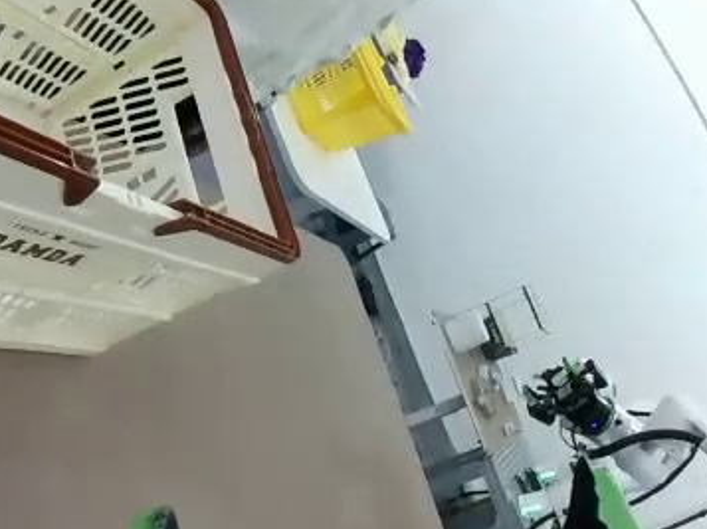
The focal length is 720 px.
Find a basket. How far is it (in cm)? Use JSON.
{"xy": [347, 105], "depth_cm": 154.4}
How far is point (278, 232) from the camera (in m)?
0.521
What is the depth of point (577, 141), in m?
4.274
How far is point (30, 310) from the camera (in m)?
0.440
